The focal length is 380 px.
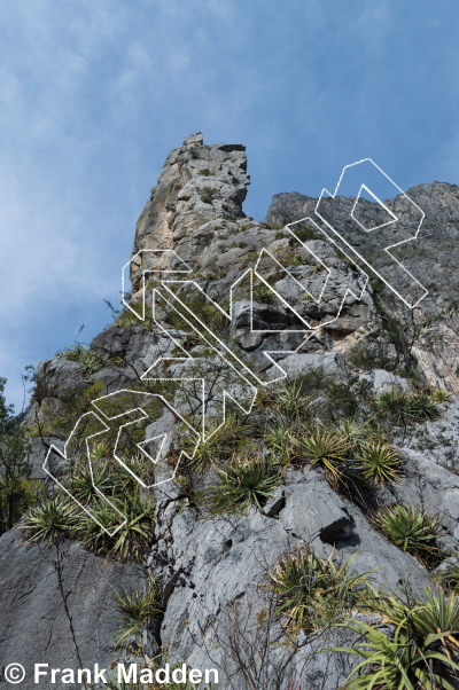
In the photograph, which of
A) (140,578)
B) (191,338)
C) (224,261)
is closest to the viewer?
(140,578)

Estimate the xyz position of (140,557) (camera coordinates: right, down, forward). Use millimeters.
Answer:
(-1785, 4274, 7672)

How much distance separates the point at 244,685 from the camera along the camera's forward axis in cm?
437

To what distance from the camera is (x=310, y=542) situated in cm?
577

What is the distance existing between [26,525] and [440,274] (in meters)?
52.7

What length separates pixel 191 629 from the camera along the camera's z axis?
5.75 m

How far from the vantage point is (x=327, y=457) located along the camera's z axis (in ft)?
23.9

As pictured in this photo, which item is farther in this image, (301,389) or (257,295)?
(257,295)

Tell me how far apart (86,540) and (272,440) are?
4.36 m

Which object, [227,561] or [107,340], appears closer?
[227,561]

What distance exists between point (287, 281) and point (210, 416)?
8412 mm

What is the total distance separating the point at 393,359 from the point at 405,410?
108 inches

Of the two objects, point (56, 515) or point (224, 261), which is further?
point (224, 261)

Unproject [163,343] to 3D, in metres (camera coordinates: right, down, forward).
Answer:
(-2.54, -0.07, 14.71)

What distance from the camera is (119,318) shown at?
18.1 meters

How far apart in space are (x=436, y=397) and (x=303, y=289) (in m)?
6.48

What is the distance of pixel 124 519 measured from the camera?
8.06m

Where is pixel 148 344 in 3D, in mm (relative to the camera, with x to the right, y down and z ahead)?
(-3275, -23, 15469)

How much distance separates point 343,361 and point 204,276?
29.5 ft

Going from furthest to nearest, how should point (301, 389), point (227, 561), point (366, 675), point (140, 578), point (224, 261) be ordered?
1. point (224, 261)
2. point (301, 389)
3. point (140, 578)
4. point (227, 561)
5. point (366, 675)

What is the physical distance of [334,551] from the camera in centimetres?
586

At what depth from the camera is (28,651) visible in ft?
21.1

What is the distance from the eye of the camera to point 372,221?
260 ft
